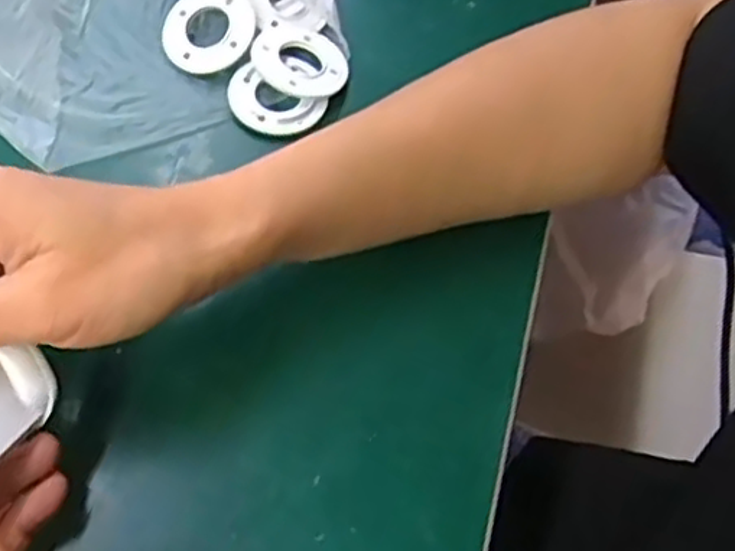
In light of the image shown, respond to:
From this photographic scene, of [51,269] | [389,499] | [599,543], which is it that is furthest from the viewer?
[599,543]

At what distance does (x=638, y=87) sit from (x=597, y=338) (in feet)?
2.571

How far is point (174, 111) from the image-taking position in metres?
0.385

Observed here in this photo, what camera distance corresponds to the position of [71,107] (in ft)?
1.251

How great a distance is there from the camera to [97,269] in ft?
0.841

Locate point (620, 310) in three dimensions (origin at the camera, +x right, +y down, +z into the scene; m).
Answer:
(0.297, 0.041, 1.120)

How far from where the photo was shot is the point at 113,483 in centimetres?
31.1

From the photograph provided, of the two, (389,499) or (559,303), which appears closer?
(389,499)

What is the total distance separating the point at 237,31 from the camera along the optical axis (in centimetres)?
39.6

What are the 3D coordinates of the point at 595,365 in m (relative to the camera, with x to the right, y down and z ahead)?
(0.260, 0.104, 1.084)

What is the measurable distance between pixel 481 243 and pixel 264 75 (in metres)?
0.124

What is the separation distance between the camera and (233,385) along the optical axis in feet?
1.081

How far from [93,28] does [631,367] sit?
836 millimetres

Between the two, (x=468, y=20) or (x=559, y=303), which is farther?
(x=559, y=303)

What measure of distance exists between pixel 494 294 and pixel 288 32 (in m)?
0.161

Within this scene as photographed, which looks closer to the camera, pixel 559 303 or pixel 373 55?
pixel 373 55

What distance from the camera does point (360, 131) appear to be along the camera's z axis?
0.314 m

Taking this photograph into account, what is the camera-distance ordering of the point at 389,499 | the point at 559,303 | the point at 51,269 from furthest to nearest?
1. the point at 559,303
2. the point at 389,499
3. the point at 51,269

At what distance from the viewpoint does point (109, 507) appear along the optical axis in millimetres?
308

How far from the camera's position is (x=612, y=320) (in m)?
1.127

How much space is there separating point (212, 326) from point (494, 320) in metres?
0.111

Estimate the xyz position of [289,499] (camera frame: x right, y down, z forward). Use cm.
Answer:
(-2.9, 8.1, 31.6)

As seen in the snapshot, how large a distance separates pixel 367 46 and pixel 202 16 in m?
0.082
